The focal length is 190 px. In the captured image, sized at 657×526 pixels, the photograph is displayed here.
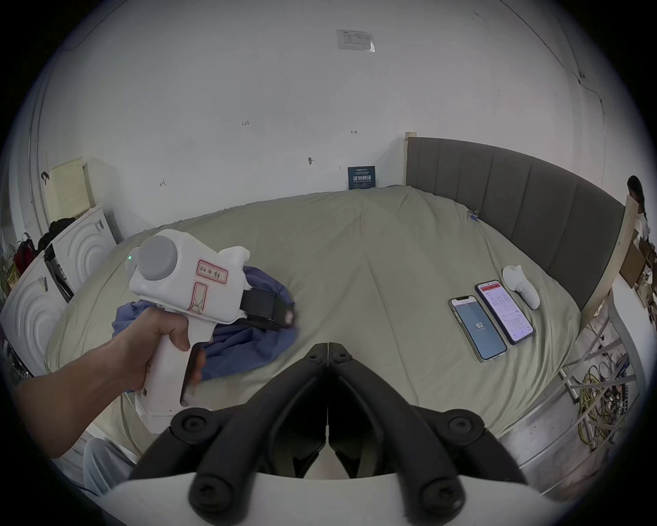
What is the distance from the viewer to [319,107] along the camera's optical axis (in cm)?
86.1

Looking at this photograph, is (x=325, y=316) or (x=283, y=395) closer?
(x=283, y=395)

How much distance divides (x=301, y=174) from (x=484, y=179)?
3.056 feet

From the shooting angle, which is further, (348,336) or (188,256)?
(348,336)

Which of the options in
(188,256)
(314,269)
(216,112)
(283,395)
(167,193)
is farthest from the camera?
(167,193)

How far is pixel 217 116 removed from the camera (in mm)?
769

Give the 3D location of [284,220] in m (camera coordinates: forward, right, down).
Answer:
(0.716, -0.168, -0.164)

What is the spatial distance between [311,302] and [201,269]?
24.8 centimetres

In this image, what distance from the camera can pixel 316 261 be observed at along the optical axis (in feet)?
1.549

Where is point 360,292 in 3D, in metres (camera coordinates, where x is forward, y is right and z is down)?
(0.381, 0.064, 0.058)

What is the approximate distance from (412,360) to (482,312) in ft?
0.621

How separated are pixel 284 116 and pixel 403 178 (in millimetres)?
829

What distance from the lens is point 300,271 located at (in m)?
0.448

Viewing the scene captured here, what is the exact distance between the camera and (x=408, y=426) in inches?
1.67

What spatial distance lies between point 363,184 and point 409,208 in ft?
1.773

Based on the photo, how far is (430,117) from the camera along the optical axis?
3.065ft

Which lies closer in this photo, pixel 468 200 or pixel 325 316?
pixel 325 316

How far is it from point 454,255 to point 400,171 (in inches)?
35.73

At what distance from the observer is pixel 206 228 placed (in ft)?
2.454

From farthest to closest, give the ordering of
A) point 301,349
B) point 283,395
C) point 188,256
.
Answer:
point 301,349 > point 188,256 > point 283,395

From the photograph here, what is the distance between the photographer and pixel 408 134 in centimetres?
94.8

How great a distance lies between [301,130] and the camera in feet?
3.029

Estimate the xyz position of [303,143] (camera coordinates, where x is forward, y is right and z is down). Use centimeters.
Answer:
(96.4, -14.5, -68.1)
